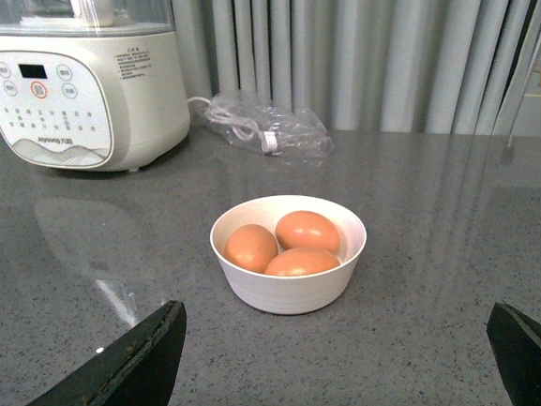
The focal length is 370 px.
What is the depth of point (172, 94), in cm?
51.1
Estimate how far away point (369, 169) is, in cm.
52.6
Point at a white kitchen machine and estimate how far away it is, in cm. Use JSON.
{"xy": [92, 93], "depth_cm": 41.0}
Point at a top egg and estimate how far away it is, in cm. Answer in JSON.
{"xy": [301, 229], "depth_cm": 30.4}
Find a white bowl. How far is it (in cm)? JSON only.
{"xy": [267, 293], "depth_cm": 25.0}
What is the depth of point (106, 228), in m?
0.380
